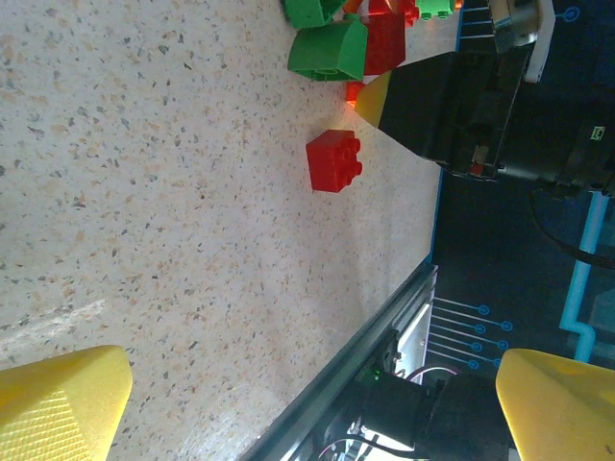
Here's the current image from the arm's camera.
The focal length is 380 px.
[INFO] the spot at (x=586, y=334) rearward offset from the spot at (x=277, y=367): 0.309 meters.
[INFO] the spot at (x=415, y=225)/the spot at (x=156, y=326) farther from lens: The spot at (x=415, y=225).
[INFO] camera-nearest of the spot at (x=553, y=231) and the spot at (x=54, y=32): The spot at (x=54, y=32).
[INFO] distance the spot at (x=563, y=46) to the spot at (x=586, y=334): 0.417 meters.
